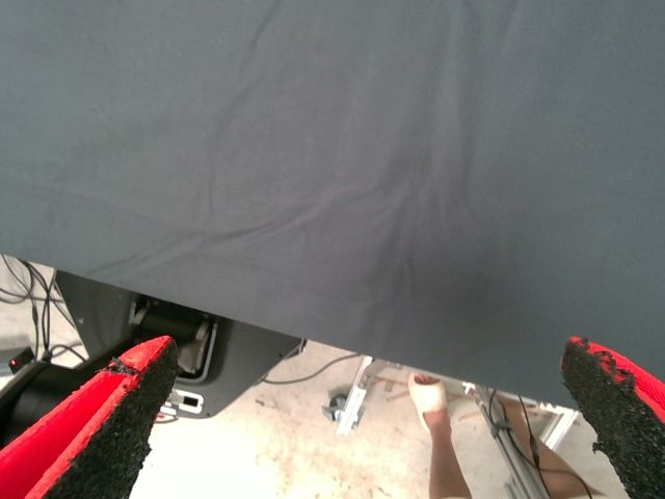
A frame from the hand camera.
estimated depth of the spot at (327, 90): 0.287 m
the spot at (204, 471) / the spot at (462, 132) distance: 1.772 m
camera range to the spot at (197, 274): 0.331 m
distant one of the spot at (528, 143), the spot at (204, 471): The spot at (204, 471)
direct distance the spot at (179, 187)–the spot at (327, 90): 0.135 m
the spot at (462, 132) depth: 0.299 m
